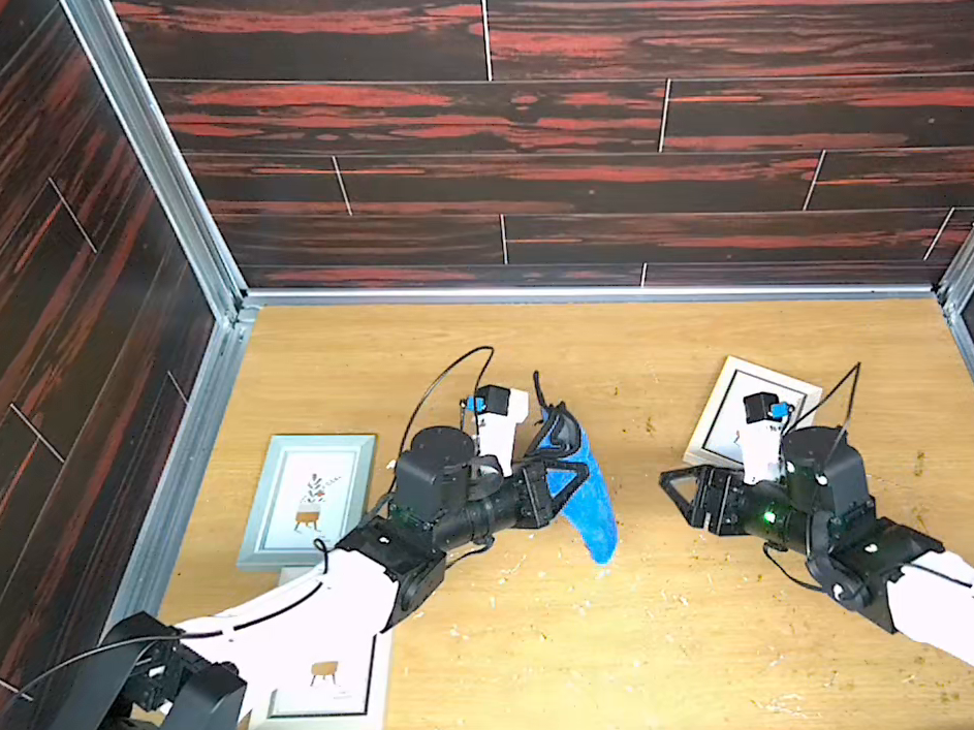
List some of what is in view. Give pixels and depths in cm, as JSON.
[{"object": "white picture frame", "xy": [345, 689], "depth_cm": 83.9}]
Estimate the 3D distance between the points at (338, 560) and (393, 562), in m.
0.04
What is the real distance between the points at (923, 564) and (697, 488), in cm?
22.2
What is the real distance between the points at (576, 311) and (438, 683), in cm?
60.1
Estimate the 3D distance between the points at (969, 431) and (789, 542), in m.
0.52
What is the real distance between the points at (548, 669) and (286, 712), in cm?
28.8
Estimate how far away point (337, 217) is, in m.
1.13
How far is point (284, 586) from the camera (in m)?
0.56
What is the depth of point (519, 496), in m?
0.74
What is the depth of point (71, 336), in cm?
87.0
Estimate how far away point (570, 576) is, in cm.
93.1
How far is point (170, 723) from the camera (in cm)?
42.9
